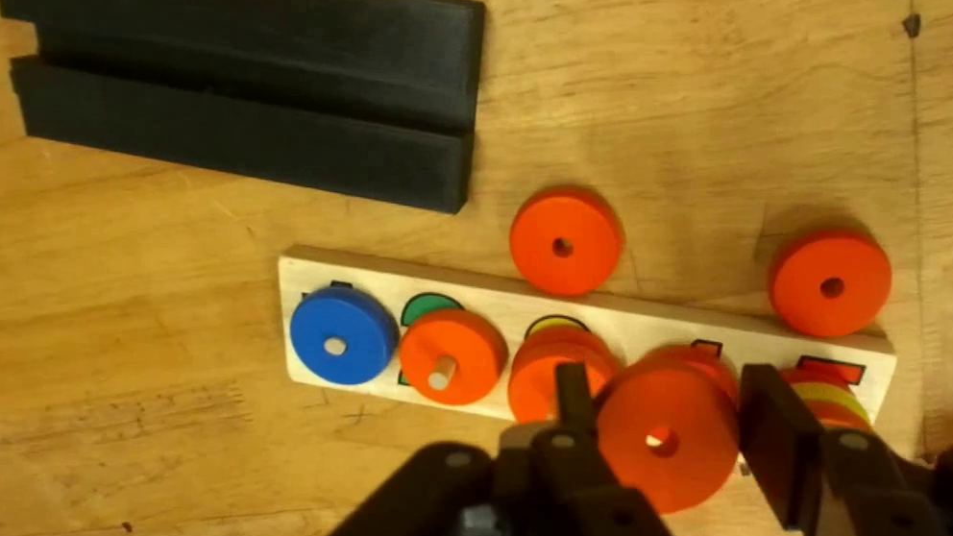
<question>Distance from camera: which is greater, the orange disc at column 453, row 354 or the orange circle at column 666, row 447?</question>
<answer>The orange disc, by depth.</answer>
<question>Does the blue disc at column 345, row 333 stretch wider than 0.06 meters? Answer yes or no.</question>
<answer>no</answer>
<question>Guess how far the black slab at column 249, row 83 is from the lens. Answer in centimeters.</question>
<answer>Close to 22.3 centimeters.</answer>
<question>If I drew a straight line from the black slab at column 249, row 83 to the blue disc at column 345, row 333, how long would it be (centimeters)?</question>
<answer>About 8.7 centimeters.</answer>
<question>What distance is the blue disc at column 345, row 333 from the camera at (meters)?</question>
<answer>The depth is 0.248 meters.</answer>
